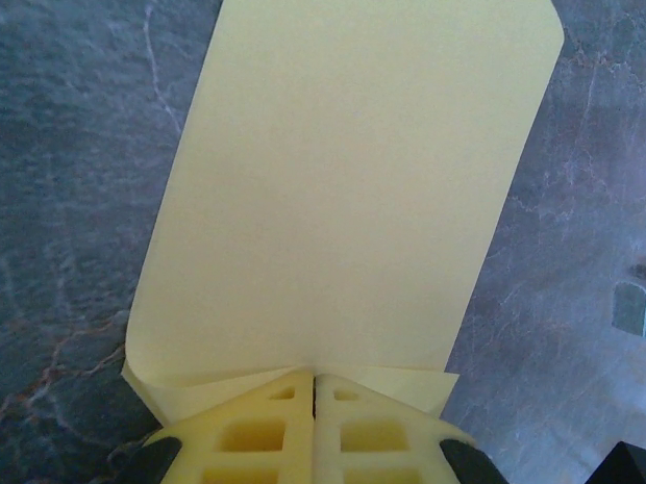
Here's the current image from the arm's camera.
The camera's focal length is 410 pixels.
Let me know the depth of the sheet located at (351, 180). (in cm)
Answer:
Roughly 8.7 centimetres.
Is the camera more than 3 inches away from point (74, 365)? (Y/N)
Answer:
N
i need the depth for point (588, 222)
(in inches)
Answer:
About 7.6 inches from the camera.
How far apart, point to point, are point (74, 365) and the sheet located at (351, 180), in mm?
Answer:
It comes to 60 millimetres.
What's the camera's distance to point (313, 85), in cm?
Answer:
Close to 7.5 centimetres.
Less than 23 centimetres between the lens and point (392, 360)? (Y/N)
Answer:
Y
